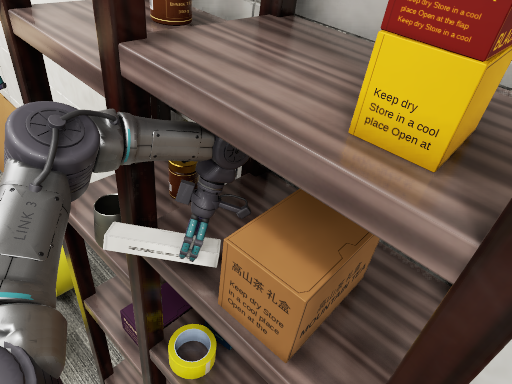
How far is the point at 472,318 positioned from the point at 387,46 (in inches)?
8.01

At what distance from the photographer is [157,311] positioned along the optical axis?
0.814 metres

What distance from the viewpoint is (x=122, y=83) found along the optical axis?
48.5 cm

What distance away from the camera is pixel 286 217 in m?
0.534

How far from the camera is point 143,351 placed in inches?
35.26

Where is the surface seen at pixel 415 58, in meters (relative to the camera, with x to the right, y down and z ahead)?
(0.116, -0.097, 0.279)

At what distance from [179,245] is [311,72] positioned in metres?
0.309

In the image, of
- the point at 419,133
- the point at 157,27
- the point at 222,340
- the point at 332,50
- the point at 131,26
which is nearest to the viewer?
the point at 419,133

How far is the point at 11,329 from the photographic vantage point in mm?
257

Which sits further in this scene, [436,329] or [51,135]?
[51,135]

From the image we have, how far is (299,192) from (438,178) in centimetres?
29.2

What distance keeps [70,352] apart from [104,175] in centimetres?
78.7

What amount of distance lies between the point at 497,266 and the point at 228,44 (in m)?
0.395

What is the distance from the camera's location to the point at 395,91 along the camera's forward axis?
29.9 centimetres

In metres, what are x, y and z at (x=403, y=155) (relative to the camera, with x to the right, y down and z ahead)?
(0.121, -0.030, 0.316)

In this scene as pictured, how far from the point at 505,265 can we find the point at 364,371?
1.116ft

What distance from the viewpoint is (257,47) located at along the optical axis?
500 mm

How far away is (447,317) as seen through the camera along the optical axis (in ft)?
0.911

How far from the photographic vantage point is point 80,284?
1121 mm

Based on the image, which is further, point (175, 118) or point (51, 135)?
point (175, 118)

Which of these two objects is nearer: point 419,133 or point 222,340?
point 419,133

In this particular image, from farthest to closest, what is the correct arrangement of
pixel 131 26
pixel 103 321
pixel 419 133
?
pixel 103 321 > pixel 131 26 > pixel 419 133

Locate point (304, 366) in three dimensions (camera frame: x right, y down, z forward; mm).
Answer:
(64, 230, 509)
